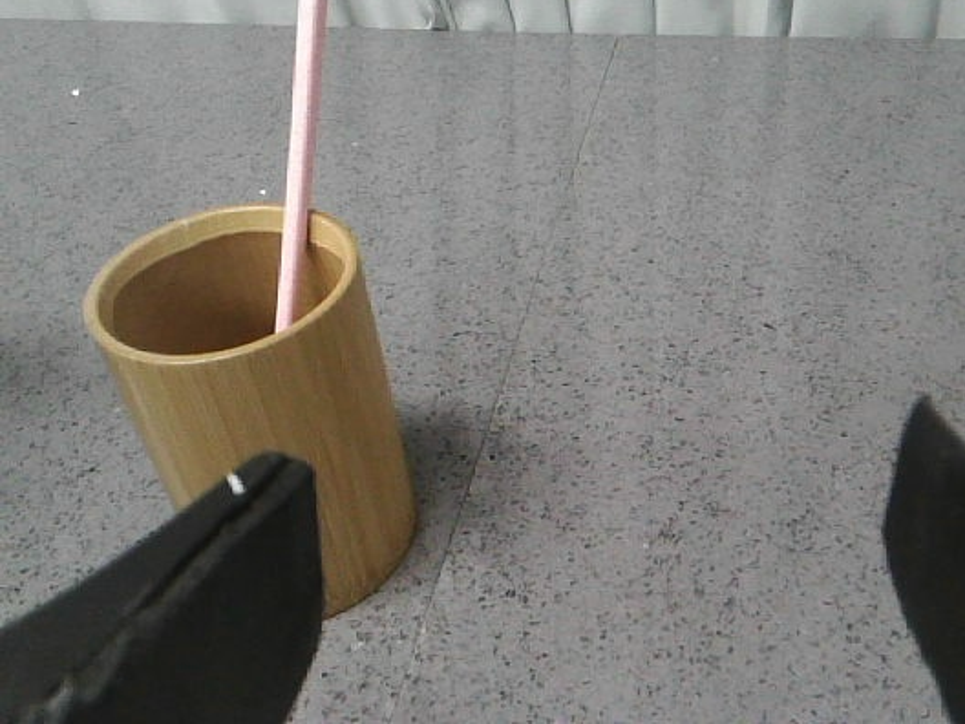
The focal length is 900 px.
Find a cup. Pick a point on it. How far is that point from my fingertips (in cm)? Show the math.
Where the fingertips would meet: pixel (602, 511), depth ≈ 11.7 cm
Cup: pixel (222, 390), depth ≈ 25.8 cm
Ahead = object depth - fingertip depth = 25.8 - 11.7 = 14.1 cm
Right of the fingertips ≈ -10.5 cm
Down from the fingertips ≈ 0.4 cm
Total distance = √(ahead² + right² + down²) = √(14.1² + (-10.5)² + 0.4²) = 17.6 cm
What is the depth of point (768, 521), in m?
0.354
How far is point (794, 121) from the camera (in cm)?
61.5
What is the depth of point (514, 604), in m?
0.330
